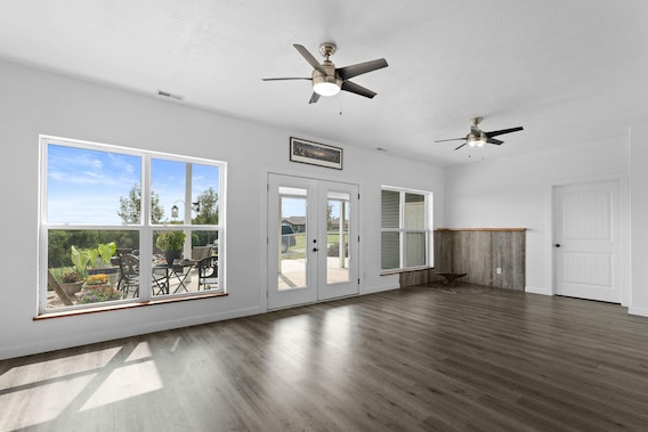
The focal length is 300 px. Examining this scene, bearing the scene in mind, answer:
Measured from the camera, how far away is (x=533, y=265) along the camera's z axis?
5914mm

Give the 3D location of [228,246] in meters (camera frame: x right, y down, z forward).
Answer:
(-1.33, 0.44, 4.28)

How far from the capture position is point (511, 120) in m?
4.34

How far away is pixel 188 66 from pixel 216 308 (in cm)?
294

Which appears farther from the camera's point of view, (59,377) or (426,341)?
(426,341)

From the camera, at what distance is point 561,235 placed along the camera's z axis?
222 inches

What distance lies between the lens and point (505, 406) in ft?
6.77

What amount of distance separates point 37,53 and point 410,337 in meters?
4.66

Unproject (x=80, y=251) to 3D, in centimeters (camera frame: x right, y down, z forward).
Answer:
(-272, 40, 346)

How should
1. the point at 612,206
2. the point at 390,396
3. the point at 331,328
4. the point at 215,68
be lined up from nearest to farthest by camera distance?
the point at 390,396 < the point at 215,68 < the point at 331,328 < the point at 612,206

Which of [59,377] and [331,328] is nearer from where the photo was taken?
[59,377]

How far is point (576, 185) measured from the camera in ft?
18.0

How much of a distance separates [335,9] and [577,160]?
5.53 meters

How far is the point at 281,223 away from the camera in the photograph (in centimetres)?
480

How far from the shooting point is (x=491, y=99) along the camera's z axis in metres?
3.68

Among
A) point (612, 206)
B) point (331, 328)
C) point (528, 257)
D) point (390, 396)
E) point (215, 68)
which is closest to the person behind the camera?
point (390, 396)

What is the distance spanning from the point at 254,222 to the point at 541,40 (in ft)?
12.4

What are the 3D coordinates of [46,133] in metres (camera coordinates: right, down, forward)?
(-2.84, -0.84, 3.21)

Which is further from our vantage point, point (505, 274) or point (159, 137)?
point (505, 274)

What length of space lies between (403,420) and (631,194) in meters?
5.02

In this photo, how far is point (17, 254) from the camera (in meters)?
3.04

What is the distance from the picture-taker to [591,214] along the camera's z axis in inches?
208

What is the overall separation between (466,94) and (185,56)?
3.01 m
